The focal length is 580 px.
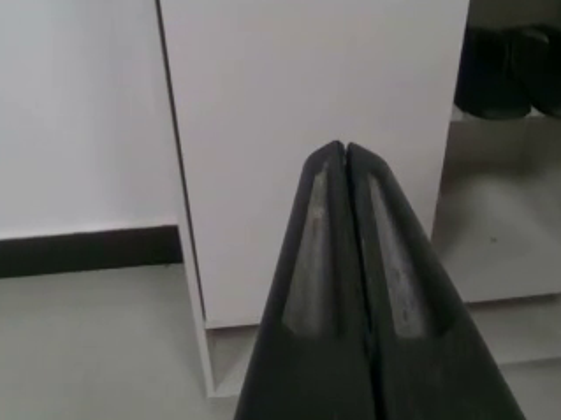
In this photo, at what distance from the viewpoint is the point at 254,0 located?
1.299 ft

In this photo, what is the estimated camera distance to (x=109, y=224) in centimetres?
79.2

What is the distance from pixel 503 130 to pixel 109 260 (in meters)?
0.572

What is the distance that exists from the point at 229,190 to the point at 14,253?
17.49 inches

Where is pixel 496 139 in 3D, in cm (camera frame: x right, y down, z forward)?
(29.5, -9.6, 77.1)

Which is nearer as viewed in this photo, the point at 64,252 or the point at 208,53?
the point at 208,53

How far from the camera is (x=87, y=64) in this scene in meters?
0.652

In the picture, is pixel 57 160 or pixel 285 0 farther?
pixel 57 160

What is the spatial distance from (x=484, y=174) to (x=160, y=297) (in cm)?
46.4

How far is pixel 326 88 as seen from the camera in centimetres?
44.1

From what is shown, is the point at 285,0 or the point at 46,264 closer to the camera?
the point at 285,0

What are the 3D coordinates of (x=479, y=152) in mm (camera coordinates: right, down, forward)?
(274, -80, 779)

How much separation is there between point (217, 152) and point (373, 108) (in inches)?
5.14

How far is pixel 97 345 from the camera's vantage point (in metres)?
0.723

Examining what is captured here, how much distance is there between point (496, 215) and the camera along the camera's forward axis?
70.6 centimetres

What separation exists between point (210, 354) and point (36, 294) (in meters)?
0.312

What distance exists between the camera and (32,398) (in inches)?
26.26

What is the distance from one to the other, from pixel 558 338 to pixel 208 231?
0.454 meters

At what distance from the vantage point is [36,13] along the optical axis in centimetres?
61.0

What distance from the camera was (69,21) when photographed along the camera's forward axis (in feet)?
2.036

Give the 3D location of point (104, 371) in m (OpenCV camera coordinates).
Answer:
(-0.207, 0.191, 0.694)
